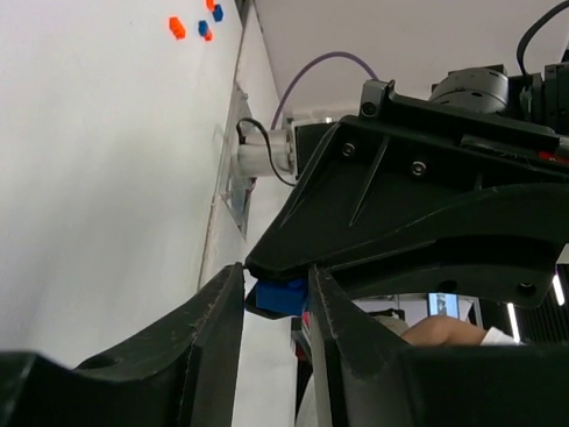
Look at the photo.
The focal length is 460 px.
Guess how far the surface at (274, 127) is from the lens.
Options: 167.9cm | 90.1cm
90.1cm

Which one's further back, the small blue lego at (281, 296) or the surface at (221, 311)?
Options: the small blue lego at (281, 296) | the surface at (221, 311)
the small blue lego at (281, 296)

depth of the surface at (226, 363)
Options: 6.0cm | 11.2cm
11.2cm

